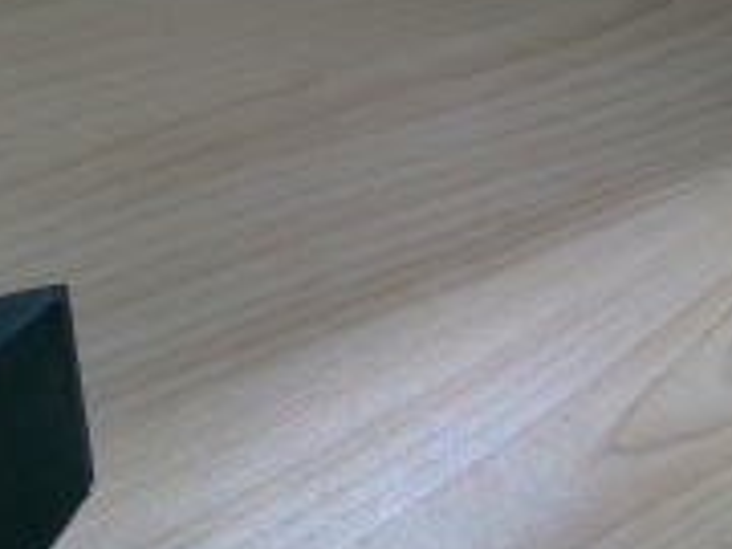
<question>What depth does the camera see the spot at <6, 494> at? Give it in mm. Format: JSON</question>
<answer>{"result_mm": 78}</answer>
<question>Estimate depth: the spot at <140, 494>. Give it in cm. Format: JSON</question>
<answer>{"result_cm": 19.2}</answer>
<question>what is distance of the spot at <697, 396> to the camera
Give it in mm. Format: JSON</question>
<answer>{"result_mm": 217}</answer>
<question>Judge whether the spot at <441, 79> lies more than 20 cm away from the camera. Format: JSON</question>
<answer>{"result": true}</answer>
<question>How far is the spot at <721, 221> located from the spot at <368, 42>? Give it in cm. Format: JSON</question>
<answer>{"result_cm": 15.6}</answer>
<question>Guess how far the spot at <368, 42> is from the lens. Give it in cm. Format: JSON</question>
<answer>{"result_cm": 35.1}</answer>
